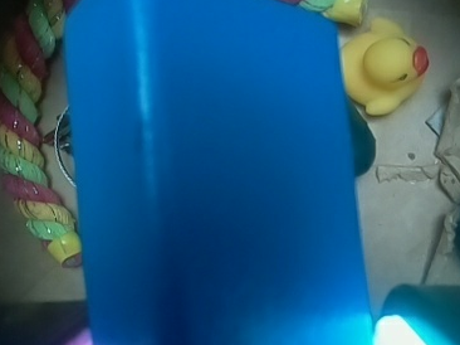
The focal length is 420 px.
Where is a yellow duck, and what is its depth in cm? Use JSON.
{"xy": [386, 66], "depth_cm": 14.0}
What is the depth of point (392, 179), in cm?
16.7
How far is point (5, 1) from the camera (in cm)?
16.3
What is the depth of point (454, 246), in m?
0.164
